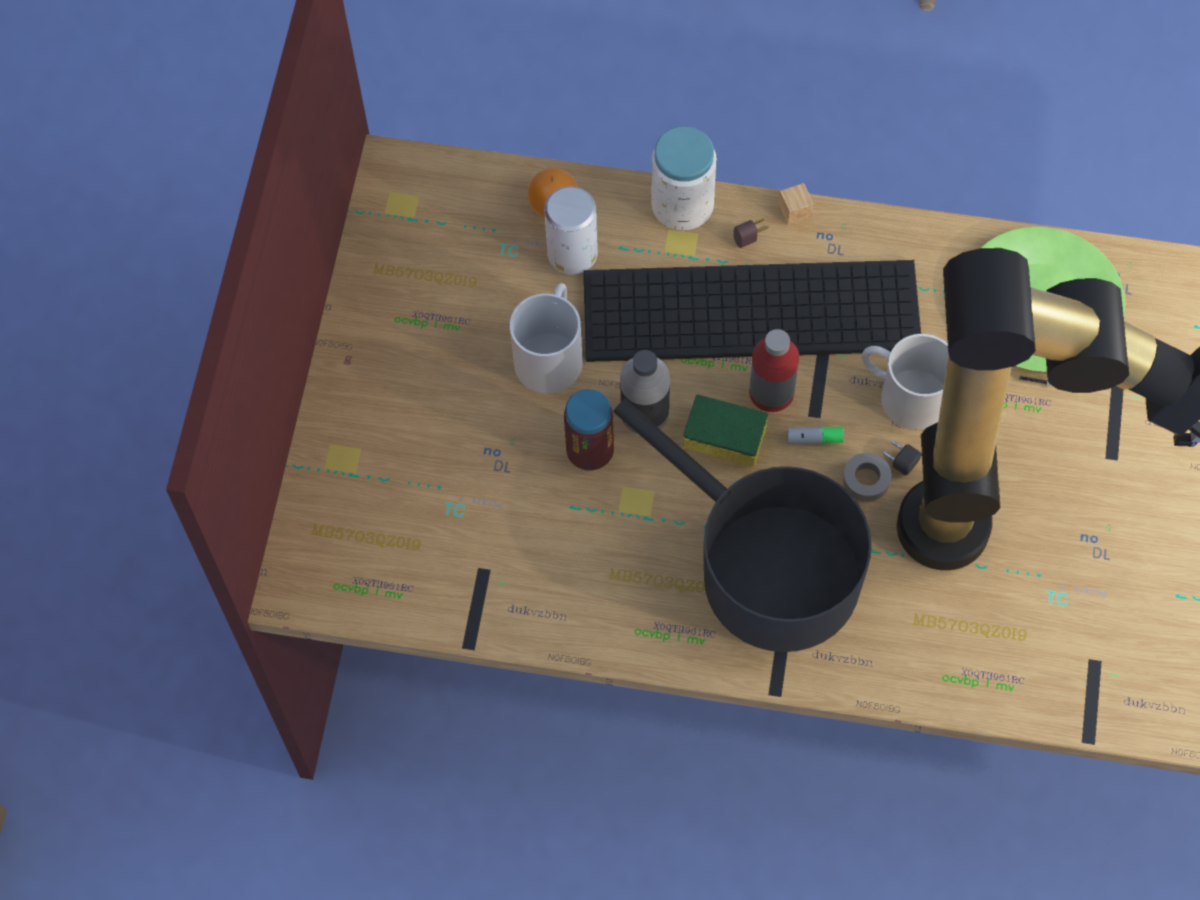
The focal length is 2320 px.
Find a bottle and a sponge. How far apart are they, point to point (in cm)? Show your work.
Bottle: pixel (647, 387), depth ~ 284.9 cm
Sponge: pixel (725, 430), depth ~ 291.1 cm
Gap in the image plane ~ 11.2 cm
Depth gap = 291.1 - 284.9 = 6.2 cm
Distance = sqrt(gap in the image plane**2 + depth gap**2) = sqrt(11.2**2 + 6.2**2) = 12.8 cm
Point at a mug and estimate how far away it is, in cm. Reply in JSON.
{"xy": [912, 379], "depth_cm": 297.4}
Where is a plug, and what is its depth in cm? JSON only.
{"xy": [747, 232], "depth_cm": 303.2}
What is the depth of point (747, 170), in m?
3.86
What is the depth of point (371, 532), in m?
2.90
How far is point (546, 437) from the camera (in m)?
2.95
